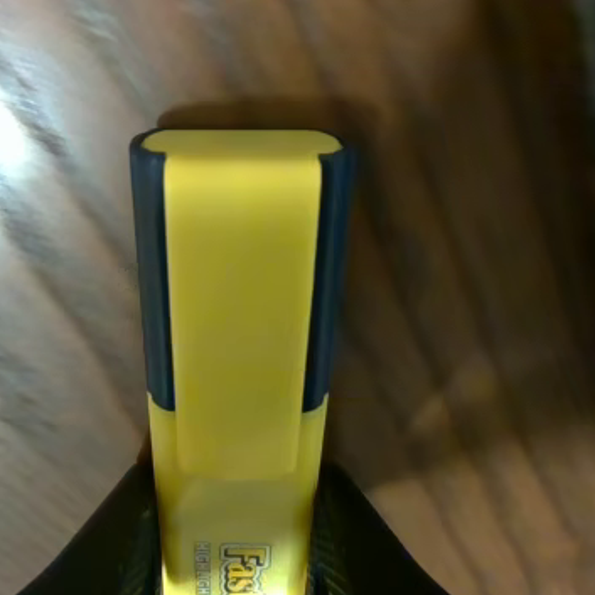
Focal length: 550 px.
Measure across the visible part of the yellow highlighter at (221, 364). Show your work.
Real size ~ 2.3 cm
Opposite edges: (147, 364), (329, 364)
Size in pixels = 329 - 147 = 182 px
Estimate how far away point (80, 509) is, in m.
0.10
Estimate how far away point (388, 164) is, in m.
0.07
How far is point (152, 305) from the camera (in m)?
0.07
